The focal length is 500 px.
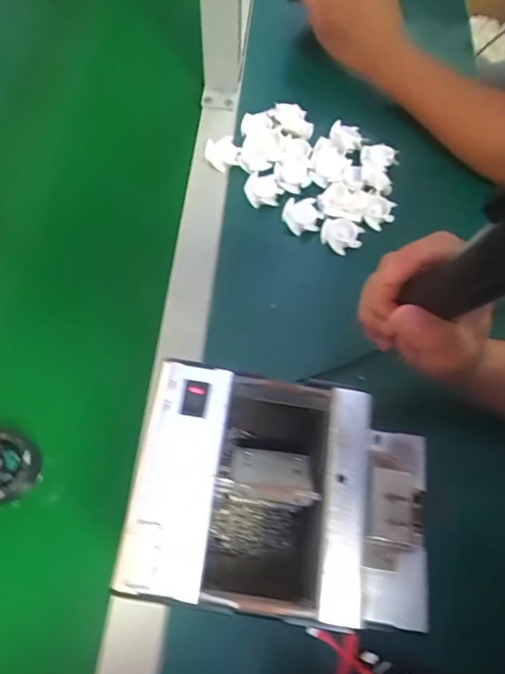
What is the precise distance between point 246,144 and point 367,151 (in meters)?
0.131

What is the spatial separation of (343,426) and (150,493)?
4.38 inches

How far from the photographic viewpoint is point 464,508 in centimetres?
42.1

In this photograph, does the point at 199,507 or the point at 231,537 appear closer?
the point at 199,507

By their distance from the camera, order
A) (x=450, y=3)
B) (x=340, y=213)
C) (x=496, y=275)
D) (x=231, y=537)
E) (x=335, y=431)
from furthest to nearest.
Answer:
(x=450, y=3) > (x=340, y=213) > (x=231, y=537) > (x=335, y=431) > (x=496, y=275)

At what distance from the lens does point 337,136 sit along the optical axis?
54.4 cm

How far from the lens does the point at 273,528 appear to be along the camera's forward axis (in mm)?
333

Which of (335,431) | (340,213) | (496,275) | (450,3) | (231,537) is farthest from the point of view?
(450,3)

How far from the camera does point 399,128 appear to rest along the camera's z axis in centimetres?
57.3

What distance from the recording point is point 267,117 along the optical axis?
0.557 m

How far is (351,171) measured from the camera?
0.532 meters

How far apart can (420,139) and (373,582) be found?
47.4cm

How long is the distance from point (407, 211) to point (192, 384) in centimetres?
34.5

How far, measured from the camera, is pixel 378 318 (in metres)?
0.330

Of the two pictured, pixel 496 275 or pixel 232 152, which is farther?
pixel 232 152

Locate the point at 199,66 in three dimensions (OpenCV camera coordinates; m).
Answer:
(-0.065, -0.327, 0.605)

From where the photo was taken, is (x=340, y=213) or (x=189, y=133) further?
(x=189, y=133)

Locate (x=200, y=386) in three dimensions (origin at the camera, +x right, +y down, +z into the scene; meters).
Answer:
(-0.030, 0.028, 0.285)

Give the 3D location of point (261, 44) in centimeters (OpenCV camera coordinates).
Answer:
(1.3, -41.8, 71.4)

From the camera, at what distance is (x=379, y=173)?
53.5cm

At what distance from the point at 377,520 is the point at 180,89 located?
1.982ft

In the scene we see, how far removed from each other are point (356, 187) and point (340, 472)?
1.148 feet

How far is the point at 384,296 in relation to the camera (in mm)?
319
